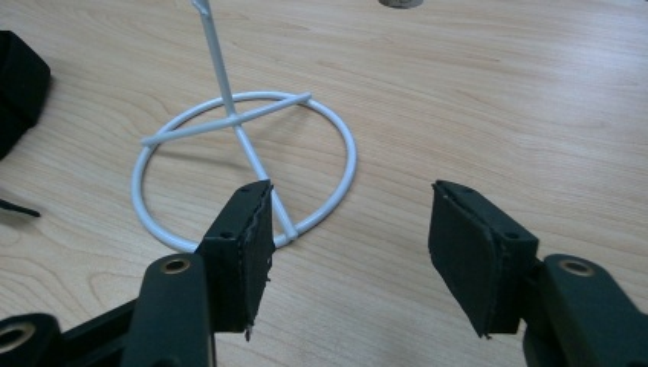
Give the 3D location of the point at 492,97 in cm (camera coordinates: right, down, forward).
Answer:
(12.3, -6.3, 24.1)

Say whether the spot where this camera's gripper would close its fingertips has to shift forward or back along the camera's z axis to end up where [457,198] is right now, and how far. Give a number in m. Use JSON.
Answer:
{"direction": "back", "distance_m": 0.024}

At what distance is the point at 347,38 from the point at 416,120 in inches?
5.04

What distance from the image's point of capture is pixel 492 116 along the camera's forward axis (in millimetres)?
226

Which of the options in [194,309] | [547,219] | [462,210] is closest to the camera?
[194,309]

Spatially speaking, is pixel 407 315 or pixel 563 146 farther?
pixel 563 146

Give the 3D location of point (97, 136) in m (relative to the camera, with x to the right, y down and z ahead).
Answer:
(-0.157, -0.032, 0.228)

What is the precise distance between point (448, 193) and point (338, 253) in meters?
0.08

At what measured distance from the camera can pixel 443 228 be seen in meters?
0.09

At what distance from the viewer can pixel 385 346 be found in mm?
135

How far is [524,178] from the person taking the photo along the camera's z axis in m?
0.19

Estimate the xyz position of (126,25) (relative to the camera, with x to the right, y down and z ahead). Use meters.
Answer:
(-0.207, -0.166, 0.346)

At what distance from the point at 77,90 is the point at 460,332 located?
318 mm

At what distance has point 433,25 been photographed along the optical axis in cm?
32.0

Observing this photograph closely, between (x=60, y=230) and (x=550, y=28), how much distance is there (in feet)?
1.36

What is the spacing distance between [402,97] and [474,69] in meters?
0.07

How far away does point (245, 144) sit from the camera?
183 millimetres

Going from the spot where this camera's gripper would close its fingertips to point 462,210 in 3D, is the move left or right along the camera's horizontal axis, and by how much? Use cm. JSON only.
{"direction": "right", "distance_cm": 2.6}

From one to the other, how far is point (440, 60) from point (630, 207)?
0.17 metres

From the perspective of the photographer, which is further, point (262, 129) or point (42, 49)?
point (42, 49)

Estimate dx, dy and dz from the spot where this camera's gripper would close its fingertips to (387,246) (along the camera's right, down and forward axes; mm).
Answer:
(23, 25, 52)

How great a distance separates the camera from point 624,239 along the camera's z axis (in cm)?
16.1

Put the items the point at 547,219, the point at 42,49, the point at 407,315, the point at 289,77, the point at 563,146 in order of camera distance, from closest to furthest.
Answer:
the point at 407,315 → the point at 547,219 → the point at 563,146 → the point at 289,77 → the point at 42,49

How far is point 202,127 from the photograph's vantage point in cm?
19.4

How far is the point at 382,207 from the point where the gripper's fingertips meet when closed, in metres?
0.07

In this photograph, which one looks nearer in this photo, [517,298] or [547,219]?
[517,298]

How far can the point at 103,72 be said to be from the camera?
11.19 inches
